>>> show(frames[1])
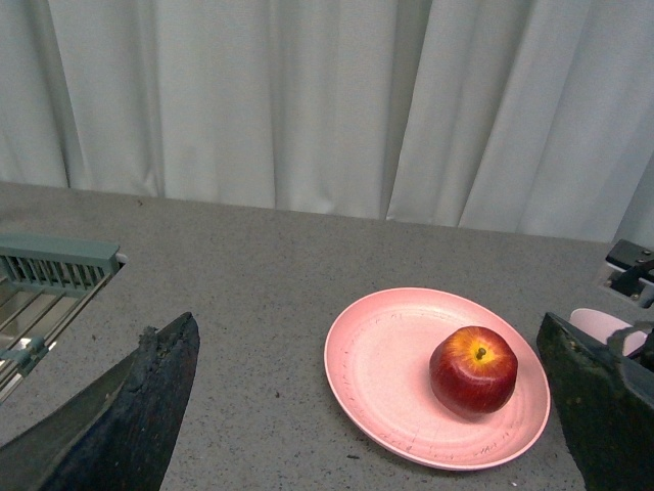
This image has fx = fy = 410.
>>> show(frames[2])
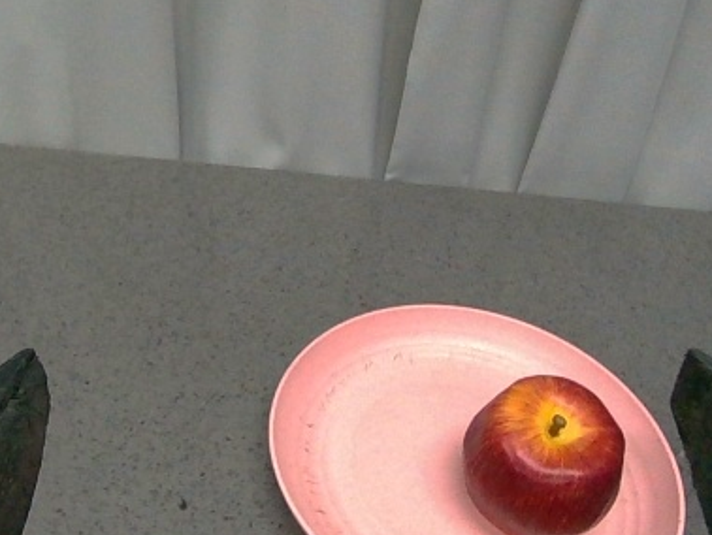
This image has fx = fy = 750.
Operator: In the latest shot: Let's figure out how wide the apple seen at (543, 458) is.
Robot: 8.3 cm.
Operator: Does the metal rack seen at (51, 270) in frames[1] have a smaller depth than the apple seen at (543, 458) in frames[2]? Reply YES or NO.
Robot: NO.
